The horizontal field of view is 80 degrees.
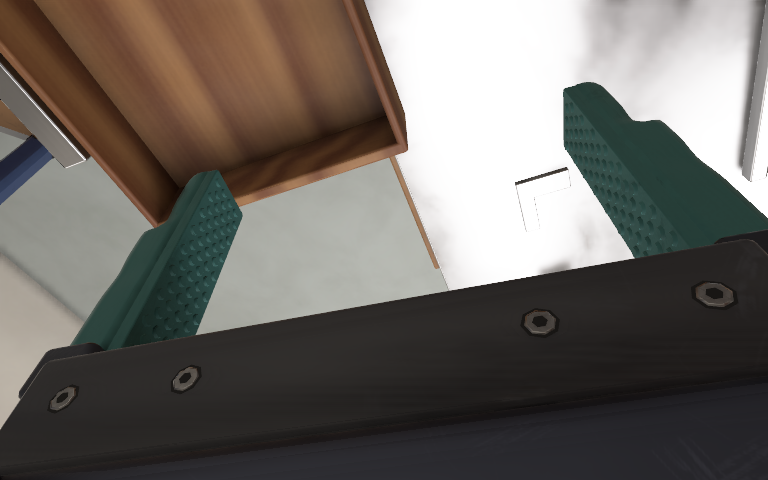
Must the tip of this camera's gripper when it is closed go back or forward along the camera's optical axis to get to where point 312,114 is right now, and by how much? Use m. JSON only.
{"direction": "forward", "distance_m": 0.154}

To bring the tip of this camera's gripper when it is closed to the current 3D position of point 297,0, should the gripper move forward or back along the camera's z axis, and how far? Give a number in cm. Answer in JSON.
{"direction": "forward", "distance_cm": 11.0}

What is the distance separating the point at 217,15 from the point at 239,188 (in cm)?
10.3

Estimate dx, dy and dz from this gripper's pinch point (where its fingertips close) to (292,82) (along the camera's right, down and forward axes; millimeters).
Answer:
(-59, -73, 140)

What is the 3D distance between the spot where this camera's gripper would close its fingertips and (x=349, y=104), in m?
0.163

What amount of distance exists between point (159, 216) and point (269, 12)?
151mm

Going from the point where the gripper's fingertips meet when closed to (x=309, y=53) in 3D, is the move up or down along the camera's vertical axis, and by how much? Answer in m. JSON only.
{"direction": "up", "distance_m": 0.086}

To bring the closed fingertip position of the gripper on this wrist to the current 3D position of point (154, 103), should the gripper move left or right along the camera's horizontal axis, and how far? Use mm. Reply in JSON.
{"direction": "left", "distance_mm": 151}

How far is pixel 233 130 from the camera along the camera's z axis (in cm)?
31.1

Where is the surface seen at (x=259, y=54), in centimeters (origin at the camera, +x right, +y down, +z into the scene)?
(-7.6, -11.3, 28.0)

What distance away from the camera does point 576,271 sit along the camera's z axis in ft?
0.210

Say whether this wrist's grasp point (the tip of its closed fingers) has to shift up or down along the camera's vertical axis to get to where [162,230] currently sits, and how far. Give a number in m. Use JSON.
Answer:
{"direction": "down", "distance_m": 0.024}

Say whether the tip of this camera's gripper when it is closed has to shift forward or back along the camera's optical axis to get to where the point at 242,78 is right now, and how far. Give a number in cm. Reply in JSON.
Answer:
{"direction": "forward", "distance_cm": 13.9}

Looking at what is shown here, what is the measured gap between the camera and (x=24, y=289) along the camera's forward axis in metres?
1.526

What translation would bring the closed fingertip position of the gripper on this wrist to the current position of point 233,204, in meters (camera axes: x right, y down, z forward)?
(-0.053, 0.015, 0.008)

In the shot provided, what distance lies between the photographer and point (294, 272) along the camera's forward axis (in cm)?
154.5

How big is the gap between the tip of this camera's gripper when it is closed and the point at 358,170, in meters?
1.159

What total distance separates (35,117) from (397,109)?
210 millimetres

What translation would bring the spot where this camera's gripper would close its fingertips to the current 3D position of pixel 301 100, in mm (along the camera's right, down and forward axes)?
(-55, -64, 148)

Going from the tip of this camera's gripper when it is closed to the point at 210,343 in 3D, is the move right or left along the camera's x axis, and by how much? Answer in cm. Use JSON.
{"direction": "left", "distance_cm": 2.8}
